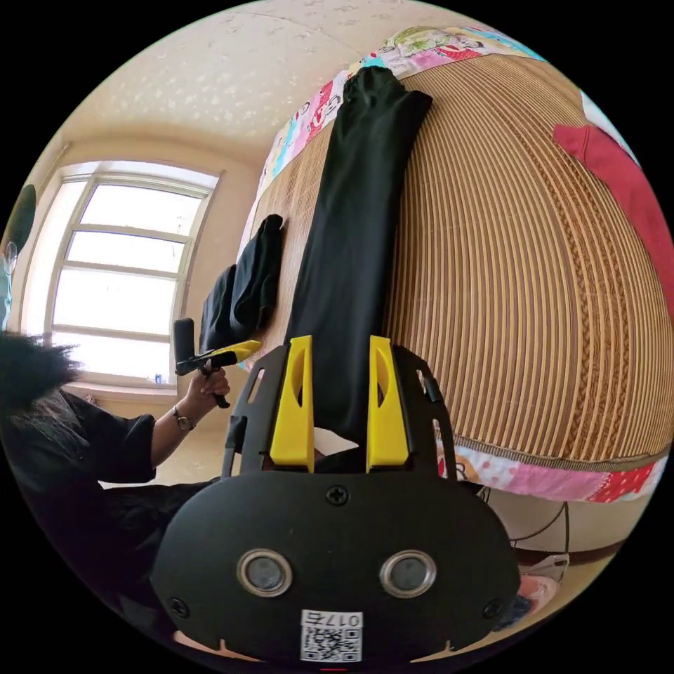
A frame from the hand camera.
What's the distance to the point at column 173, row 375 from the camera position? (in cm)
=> About 120.4cm.
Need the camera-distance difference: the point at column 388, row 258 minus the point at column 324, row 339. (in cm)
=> About -6.9cm.
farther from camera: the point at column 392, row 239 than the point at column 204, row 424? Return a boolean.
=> False
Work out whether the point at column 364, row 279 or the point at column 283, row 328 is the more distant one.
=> The point at column 283, row 328.
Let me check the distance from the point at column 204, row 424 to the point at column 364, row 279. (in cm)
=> About 178.9cm.
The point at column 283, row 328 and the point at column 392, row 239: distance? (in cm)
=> About 31.6cm.
